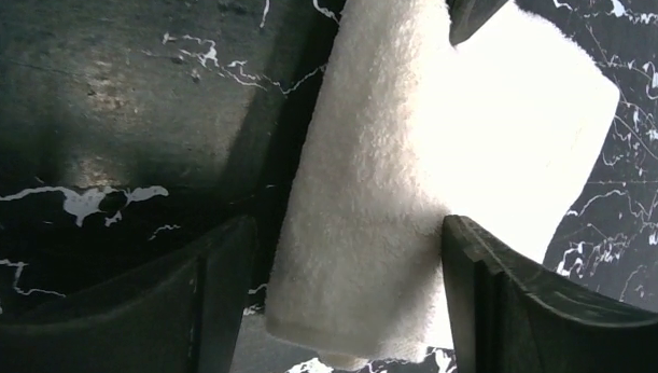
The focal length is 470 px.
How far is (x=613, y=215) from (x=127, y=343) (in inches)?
15.21

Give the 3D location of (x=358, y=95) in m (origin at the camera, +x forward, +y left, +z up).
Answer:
(0.145, -0.009, 0.028)

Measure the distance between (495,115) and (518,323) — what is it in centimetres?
14.3

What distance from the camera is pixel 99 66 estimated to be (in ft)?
0.42

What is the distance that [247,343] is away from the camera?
17.0cm

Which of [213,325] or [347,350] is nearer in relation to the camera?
[213,325]

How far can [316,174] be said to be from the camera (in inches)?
5.86

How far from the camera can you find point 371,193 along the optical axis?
0.469ft

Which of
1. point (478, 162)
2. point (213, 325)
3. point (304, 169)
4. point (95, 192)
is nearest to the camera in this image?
point (213, 325)

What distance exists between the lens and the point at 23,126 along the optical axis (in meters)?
0.12

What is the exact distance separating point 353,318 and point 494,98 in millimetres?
118

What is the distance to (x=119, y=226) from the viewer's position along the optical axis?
13.8 centimetres

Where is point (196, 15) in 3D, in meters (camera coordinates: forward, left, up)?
(0.139, 0.039, 0.050)

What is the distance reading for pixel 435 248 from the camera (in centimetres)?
14.9

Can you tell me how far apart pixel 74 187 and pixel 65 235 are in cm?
1.3

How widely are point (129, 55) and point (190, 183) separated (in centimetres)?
4.0

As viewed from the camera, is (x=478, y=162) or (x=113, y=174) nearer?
(x=113, y=174)

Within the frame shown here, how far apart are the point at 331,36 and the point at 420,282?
0.09m

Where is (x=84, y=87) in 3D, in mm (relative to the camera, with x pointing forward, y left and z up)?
(126, 63, 26)

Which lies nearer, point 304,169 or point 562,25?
point 304,169

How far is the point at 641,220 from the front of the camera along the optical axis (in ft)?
1.31

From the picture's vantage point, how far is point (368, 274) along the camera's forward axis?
0.473 feet

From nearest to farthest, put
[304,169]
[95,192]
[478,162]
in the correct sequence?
[95,192], [304,169], [478,162]
